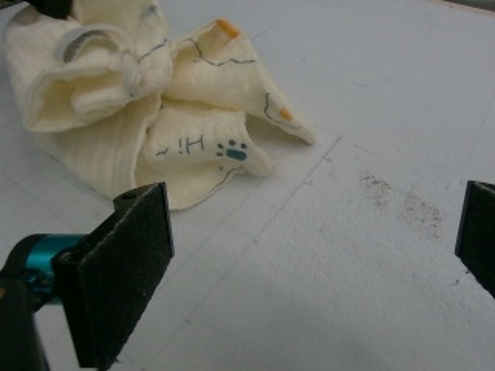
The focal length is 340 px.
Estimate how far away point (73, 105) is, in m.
0.17
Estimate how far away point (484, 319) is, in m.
0.14
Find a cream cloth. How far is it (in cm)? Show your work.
Location: (143, 108)
Edge pixels: (17, 105), (290, 105)
Size in the image = 290 - 17 = 273 px
True size ~ 14.6 cm
Distance = focal length * true size / size in the image = 340 * 14.6 / 273 = 18.2 cm
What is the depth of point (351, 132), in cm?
22.3
